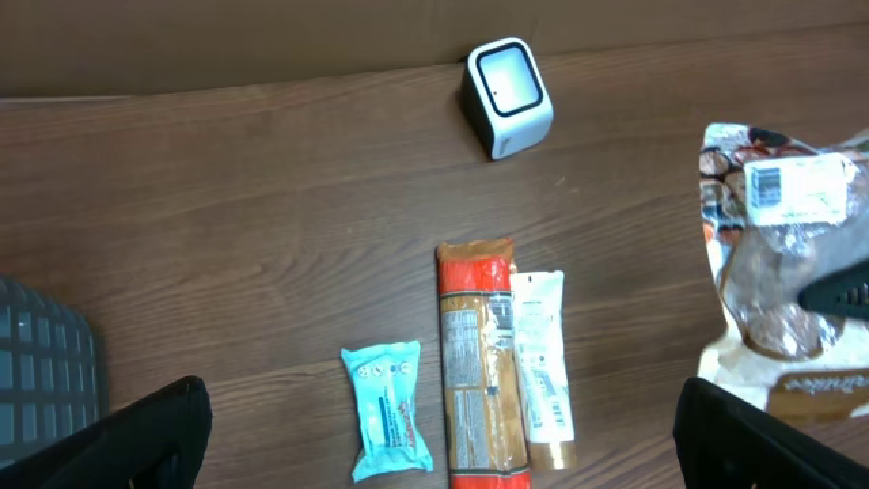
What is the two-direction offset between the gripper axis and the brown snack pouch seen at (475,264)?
45 millimetres to the right and 170 millimetres down.
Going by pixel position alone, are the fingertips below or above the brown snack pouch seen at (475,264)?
Below.
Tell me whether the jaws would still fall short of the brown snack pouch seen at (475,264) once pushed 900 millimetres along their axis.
No.
